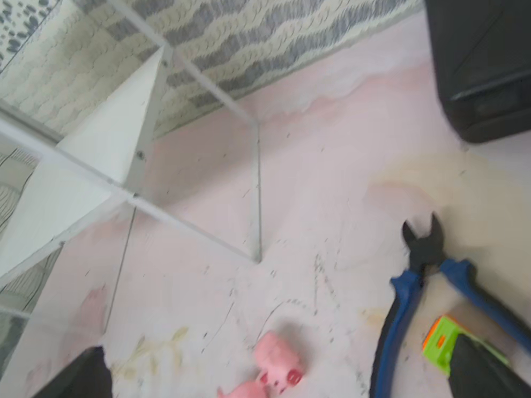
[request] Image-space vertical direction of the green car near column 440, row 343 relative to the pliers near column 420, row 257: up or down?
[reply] Down.
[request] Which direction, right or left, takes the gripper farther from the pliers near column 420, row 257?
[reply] Left.
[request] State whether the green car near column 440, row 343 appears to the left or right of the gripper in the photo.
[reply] Right.
